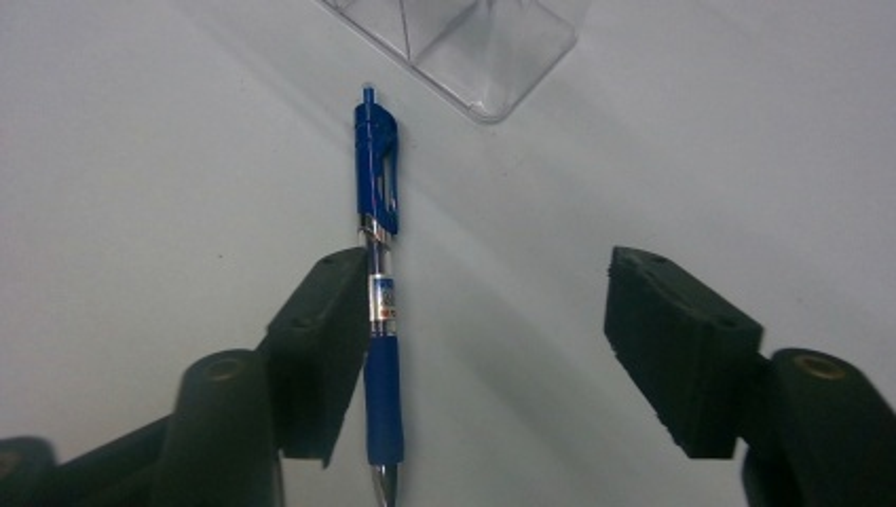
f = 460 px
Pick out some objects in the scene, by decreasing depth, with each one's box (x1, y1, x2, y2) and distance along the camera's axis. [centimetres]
1. clear plastic box: [323, 0, 592, 123], 18.6 cm
2. blue pen: [355, 87, 404, 507], 16.7 cm

